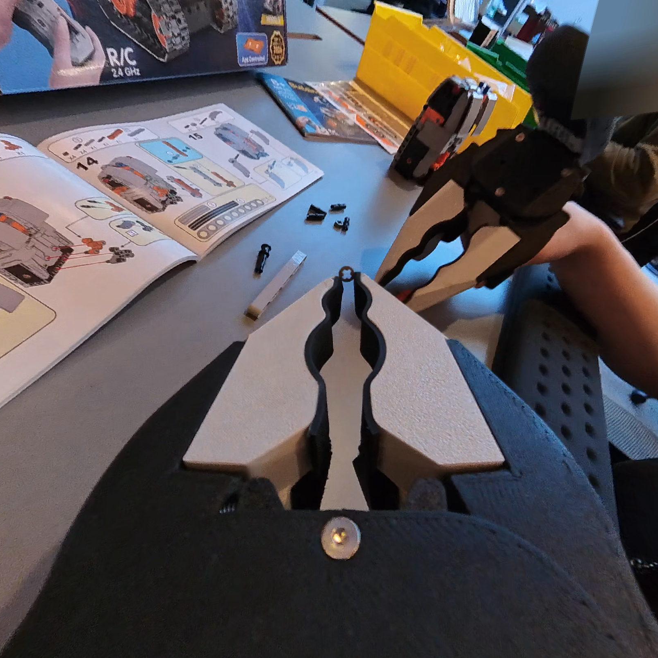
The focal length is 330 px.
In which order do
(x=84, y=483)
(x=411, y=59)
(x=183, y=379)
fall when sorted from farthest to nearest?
(x=411, y=59) → (x=183, y=379) → (x=84, y=483)

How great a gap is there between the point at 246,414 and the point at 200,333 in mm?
127

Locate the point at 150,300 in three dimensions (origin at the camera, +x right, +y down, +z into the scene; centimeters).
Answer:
(-9.9, -1.7, 19.1)

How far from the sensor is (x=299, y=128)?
369 mm

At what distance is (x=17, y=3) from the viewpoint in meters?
0.190

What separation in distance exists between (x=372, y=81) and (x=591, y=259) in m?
0.475

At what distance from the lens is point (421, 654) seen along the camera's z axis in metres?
0.042

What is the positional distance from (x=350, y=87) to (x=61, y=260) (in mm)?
516

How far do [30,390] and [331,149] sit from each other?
0.350 m

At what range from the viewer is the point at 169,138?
0.267m

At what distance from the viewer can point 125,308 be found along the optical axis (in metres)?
0.184

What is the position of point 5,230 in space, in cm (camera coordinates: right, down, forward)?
(-15.7, -4.9, 17.0)

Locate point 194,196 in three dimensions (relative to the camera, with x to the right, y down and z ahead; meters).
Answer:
(-0.094, -0.095, 0.234)

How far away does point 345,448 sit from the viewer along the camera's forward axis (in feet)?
0.612

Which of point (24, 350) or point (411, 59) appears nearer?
point (24, 350)

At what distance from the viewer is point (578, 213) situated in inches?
10.16

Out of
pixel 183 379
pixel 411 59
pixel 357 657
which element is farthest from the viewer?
pixel 411 59

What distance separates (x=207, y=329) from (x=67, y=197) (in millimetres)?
104

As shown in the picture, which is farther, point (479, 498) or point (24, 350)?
point (24, 350)

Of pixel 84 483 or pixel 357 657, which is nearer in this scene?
pixel 357 657

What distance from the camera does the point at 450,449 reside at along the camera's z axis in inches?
2.63

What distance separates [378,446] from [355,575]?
2.6 cm

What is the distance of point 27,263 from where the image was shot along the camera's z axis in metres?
0.167
